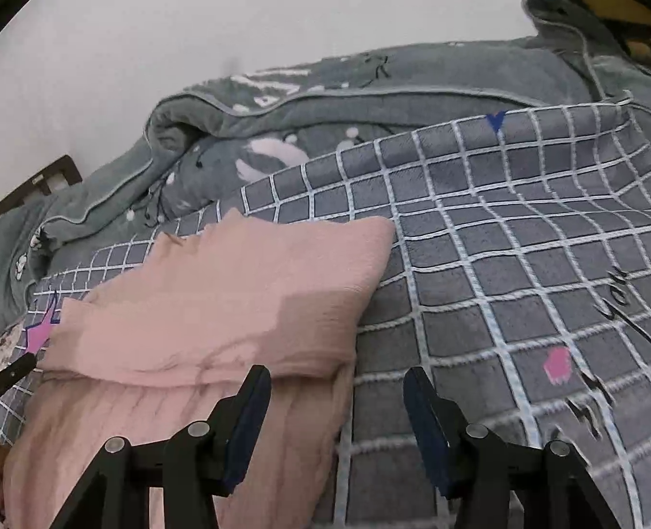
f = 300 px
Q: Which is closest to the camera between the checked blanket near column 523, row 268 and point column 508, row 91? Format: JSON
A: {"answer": "checked blanket near column 523, row 268"}
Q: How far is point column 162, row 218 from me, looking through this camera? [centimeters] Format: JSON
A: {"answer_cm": 41.6}
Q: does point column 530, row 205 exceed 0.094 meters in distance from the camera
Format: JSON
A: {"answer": true}
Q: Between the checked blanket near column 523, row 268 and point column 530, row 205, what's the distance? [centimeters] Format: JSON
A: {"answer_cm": 9.7}
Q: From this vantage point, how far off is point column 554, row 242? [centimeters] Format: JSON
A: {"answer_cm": 17.7}
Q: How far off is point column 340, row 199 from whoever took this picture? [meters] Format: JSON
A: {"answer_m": 0.313}
